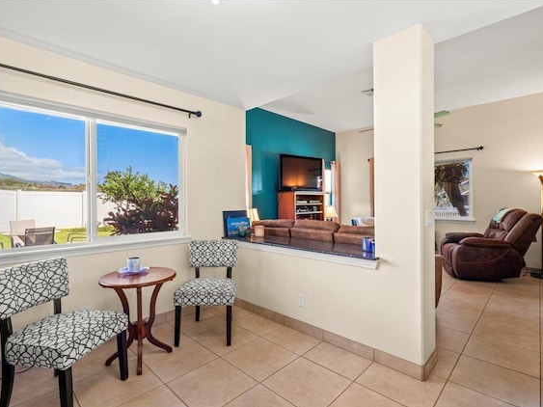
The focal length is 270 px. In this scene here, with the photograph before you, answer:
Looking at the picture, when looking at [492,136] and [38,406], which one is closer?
[38,406]

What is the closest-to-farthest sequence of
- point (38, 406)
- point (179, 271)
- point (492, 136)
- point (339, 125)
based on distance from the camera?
point (38, 406) < point (179, 271) < point (492, 136) < point (339, 125)

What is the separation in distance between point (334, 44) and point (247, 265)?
2449mm

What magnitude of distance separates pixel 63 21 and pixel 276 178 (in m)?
4.00

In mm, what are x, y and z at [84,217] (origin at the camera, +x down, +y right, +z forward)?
(134, -1802, 2601)

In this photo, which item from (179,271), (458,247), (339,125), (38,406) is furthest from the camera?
(339,125)

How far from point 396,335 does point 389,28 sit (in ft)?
7.59

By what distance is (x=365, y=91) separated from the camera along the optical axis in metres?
4.14

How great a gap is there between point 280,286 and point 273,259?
29cm

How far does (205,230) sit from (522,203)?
214 inches

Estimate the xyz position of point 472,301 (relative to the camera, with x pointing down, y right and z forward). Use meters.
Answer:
(1.23, 2.52, 3.47)

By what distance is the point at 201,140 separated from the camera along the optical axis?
333 cm

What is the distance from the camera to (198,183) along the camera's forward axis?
329cm

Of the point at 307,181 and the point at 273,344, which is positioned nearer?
the point at 273,344

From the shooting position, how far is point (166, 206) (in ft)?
10.4

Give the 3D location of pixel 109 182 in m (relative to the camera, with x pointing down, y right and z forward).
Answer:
(-0.21, -1.65, 2.76)

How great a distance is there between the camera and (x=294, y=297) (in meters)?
2.80

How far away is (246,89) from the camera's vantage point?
3.17 metres

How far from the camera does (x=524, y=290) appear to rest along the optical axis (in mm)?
3815

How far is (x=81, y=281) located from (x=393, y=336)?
107 inches

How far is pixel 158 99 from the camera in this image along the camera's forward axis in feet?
9.77

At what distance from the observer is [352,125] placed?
6.42 metres

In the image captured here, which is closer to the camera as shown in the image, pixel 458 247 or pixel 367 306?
pixel 367 306
